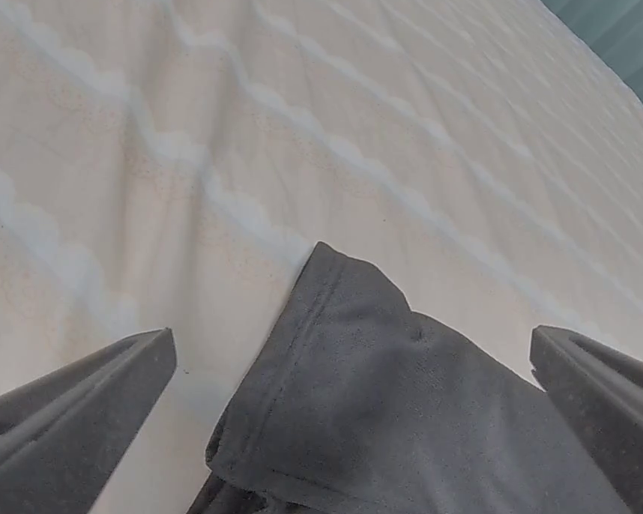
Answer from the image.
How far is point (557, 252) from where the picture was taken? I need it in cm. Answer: 30.0 centimetres
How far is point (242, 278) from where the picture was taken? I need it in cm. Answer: 17.0 centimetres
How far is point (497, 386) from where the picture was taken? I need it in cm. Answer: 20.2 centimetres
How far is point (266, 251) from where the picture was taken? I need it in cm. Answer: 17.9 centimetres
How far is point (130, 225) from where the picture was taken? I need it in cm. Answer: 15.4 centimetres
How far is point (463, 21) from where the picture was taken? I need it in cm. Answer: 42.3 centimetres
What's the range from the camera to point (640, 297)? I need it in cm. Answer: 35.4 centimetres
